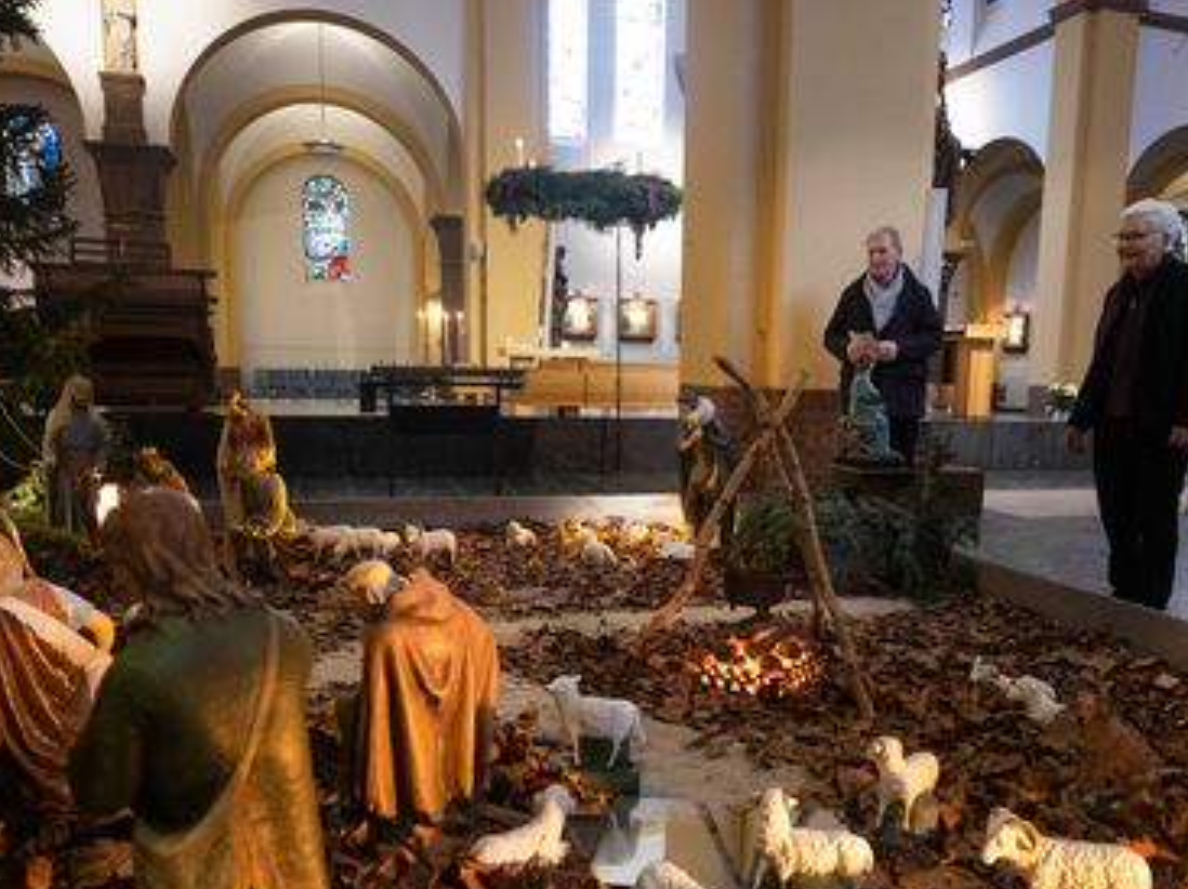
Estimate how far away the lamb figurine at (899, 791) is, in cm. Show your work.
Opposite edges: (901, 740), (902, 832)
Physical size ≈ 29.5 cm
Size in the image = √((902 - 901)² + (832 - 740)²) = 92 px
Focal length ≈ 1090 px
Depth = focal length · physical size / size in the image = 1090 · 29.5 / 92 = 349.5 cm
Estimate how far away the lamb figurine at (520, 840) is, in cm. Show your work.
Opposite edges: (477, 868), (572, 795)
Physical size ≈ 34.0 cm
Size in the image = √((572 - 477)² + (868 - 795)²) = 120 px
Depth = focal length · physical size / size in the image = 1090 · 34.0 / 120 = 308.8 cm
